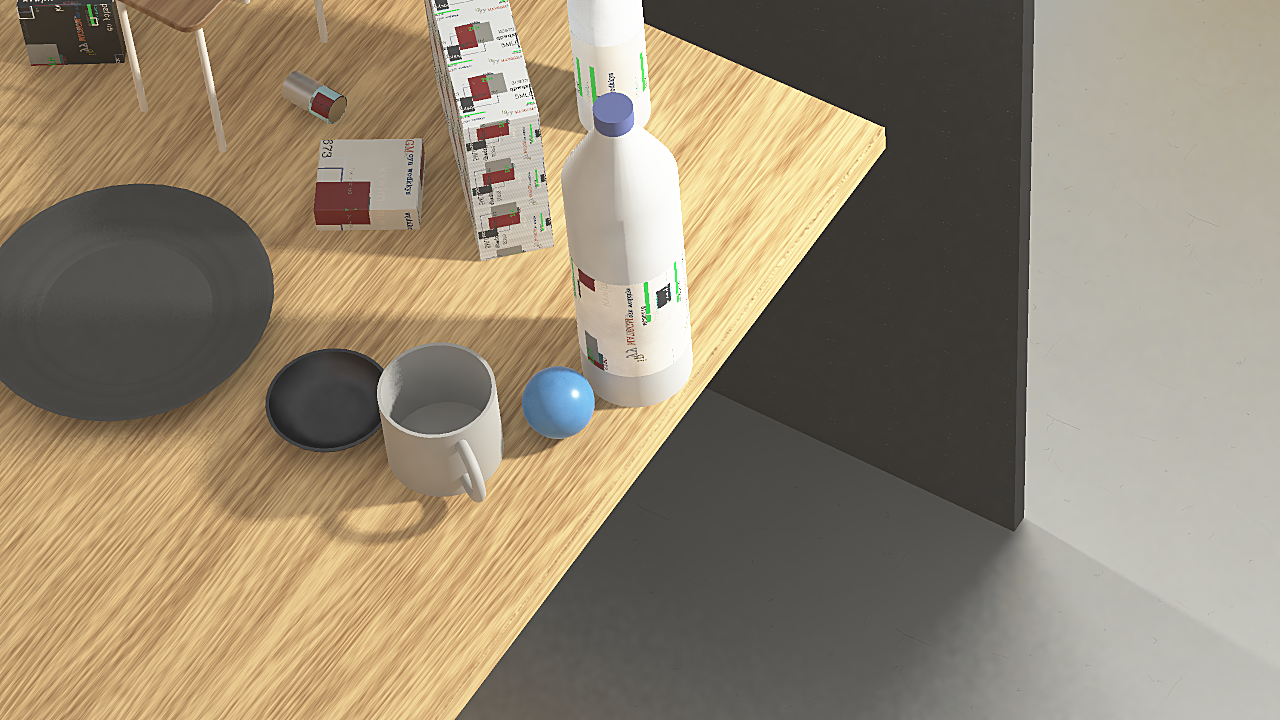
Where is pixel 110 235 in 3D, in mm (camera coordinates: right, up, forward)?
(-431, 101, 3608)

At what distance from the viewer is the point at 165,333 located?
3.55 meters

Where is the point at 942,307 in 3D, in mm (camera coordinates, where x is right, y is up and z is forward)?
(286, 50, 4192)

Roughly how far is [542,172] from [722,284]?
0.569 ft

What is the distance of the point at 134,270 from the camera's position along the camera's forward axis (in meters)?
3.59

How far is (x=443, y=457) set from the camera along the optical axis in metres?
3.40

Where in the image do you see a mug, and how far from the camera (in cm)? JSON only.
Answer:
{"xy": [441, 420], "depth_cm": 347.9}

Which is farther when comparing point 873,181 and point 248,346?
point 873,181

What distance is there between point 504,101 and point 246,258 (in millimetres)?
269

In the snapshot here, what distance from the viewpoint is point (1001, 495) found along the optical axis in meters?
4.38

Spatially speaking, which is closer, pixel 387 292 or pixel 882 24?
pixel 387 292

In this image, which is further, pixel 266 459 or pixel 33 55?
pixel 33 55

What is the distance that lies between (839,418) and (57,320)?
3.630 ft

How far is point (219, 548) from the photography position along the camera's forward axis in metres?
3.42

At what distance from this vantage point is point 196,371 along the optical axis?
3.51 meters

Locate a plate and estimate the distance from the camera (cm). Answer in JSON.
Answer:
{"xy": [129, 301], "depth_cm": 356.9}

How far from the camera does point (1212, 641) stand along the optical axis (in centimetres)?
431.9

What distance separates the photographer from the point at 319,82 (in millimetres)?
3675

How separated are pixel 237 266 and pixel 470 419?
0.25 metres
